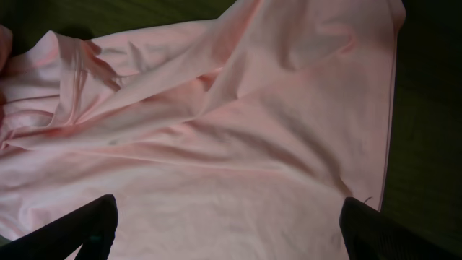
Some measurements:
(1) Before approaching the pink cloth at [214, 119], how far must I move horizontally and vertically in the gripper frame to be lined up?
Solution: left: 16 millimetres, then down: 21 millimetres
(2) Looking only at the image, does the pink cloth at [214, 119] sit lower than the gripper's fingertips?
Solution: no
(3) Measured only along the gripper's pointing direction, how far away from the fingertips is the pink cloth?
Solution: around 153 millimetres
